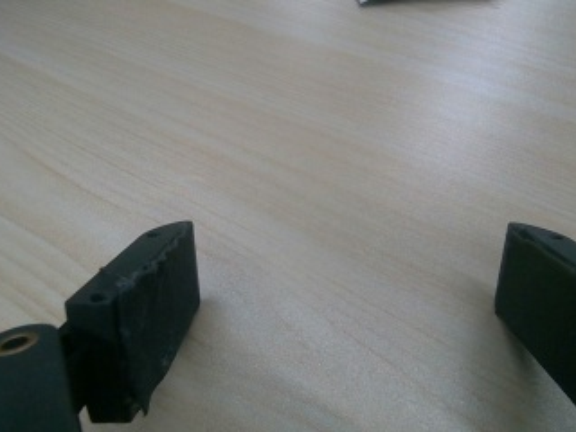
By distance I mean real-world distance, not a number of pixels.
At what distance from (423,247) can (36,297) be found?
0.110 m

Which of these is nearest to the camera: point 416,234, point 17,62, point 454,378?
point 454,378

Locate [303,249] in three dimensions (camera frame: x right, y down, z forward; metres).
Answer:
(0.005, 0.010, 0.117)

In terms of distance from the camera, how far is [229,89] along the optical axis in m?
0.166

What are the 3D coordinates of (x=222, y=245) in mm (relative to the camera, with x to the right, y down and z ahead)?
(-19, 9, 119)

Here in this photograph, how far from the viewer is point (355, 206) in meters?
0.126

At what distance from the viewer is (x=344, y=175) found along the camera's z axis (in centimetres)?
13.4

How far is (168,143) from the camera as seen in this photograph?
147 millimetres

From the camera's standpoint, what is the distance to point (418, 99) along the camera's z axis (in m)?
0.158

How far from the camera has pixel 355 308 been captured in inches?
4.12

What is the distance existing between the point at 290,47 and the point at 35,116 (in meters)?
0.112

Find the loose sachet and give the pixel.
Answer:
(425, 2)

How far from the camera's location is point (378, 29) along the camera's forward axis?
194mm

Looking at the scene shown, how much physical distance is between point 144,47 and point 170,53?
0.014 metres

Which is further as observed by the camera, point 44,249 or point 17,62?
point 17,62

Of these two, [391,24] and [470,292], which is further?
[391,24]

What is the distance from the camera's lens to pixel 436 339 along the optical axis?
0.323 ft
